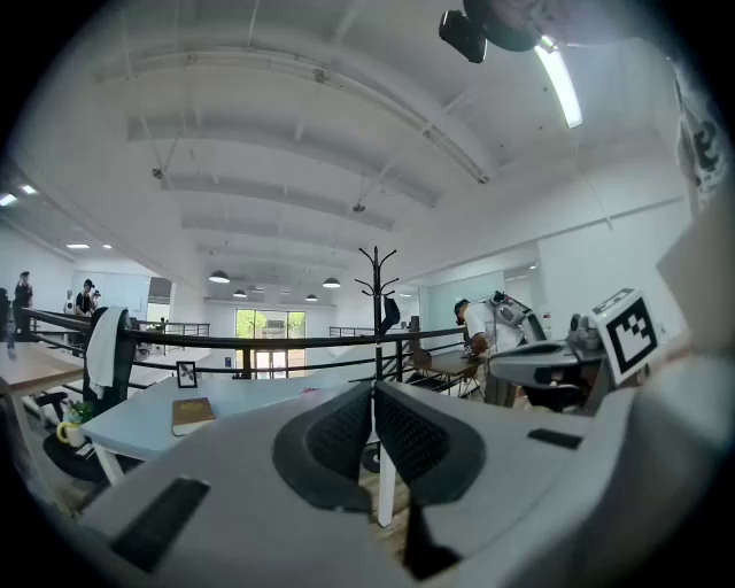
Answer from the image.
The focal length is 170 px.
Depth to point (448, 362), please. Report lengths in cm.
It's about 159.9cm away.
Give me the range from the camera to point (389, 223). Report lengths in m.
Roughly 4.407m.
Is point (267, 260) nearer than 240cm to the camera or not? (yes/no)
No
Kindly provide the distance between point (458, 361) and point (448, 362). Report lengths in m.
It's about 0.148m.
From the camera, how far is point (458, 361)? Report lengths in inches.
64.7in, roughly.
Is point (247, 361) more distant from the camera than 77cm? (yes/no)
Yes
